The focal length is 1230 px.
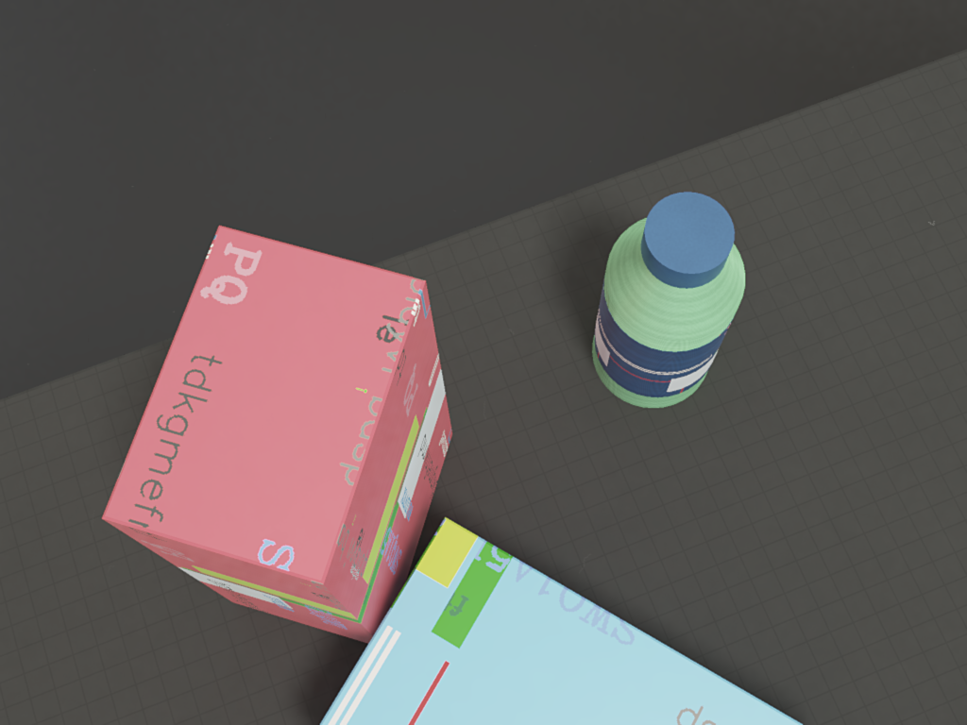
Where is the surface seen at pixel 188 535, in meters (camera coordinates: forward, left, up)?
(0.333, 0.080, -0.047)

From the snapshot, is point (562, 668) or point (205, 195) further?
point (205, 195)

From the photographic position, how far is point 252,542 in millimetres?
332

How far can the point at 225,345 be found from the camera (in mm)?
351

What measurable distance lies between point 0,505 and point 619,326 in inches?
10.51

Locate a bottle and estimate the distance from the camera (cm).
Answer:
[668,301], 42.6 cm

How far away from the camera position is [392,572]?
0.450 metres

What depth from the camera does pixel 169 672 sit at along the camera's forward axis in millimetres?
486

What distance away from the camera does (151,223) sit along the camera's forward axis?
1301 mm

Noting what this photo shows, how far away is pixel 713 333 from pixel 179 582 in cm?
23.5

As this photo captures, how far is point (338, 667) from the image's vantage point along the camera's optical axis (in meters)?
0.485

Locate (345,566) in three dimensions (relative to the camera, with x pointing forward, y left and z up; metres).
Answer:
(0.353, 0.040, -0.059)

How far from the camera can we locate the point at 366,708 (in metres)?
0.420

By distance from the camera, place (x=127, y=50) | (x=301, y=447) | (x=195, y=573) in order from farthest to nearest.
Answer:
1. (x=127, y=50)
2. (x=195, y=573)
3. (x=301, y=447)

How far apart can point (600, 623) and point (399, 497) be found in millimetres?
83

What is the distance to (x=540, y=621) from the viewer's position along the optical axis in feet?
1.406

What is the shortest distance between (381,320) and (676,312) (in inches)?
4.85

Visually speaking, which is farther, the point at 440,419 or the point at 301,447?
the point at 440,419
